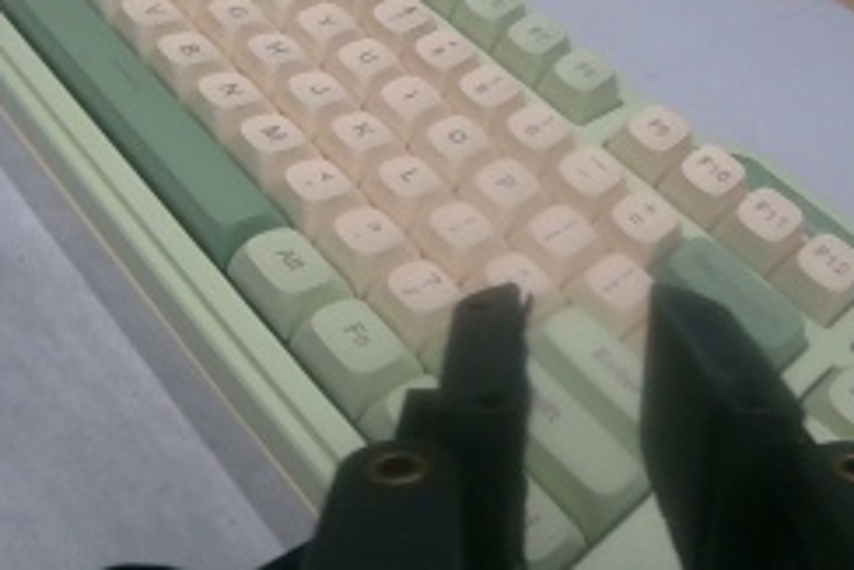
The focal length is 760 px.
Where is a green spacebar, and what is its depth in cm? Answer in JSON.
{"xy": [222, 211], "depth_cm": 16.1}
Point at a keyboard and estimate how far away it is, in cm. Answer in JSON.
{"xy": [341, 145], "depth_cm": 18.2}
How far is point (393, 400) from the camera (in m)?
0.141
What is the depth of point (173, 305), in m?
0.160
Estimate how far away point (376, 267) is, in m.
0.162
